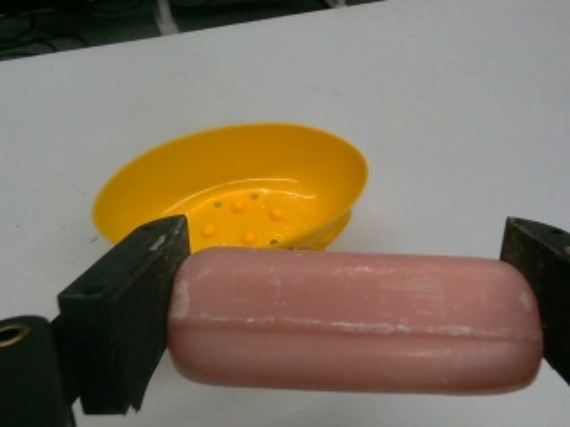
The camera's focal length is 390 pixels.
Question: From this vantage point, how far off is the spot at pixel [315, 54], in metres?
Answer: Approximately 0.345 m.

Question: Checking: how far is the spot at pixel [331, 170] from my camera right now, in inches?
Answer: Roughly 8.2 in from the viewpoint.

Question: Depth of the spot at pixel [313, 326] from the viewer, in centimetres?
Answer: The depth is 7.2 cm.

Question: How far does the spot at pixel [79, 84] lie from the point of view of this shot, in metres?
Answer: That's 0.303 m.

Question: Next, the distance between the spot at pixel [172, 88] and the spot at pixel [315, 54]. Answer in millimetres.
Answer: About 129 mm, straight-line.

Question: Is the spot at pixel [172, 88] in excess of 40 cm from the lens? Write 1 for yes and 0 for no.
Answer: 0

